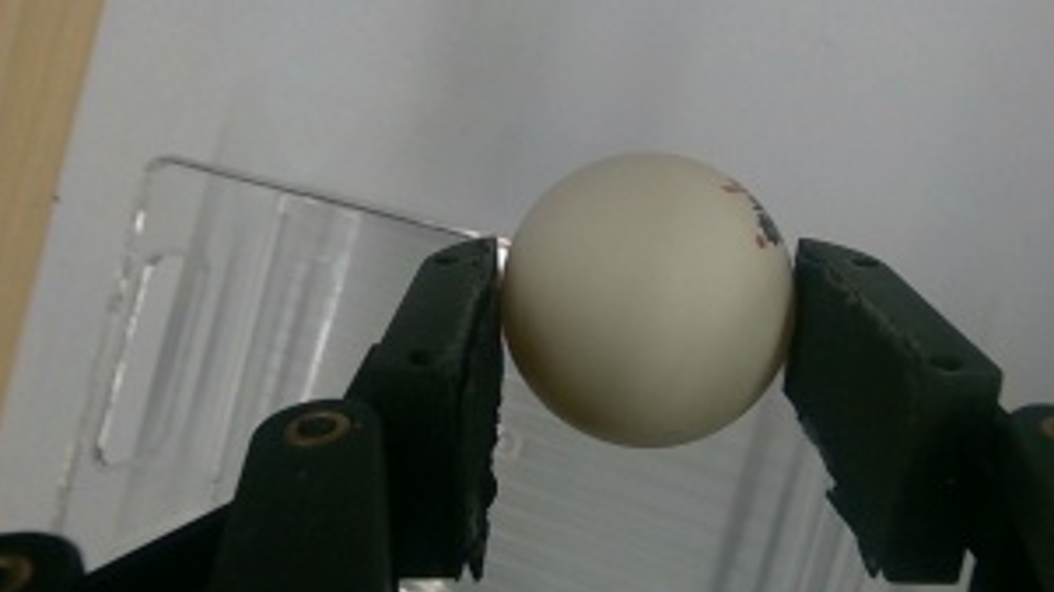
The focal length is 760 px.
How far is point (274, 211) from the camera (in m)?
0.346
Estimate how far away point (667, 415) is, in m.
0.084
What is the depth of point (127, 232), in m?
0.367
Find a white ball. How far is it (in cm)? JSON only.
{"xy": [649, 296], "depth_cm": 8.0}
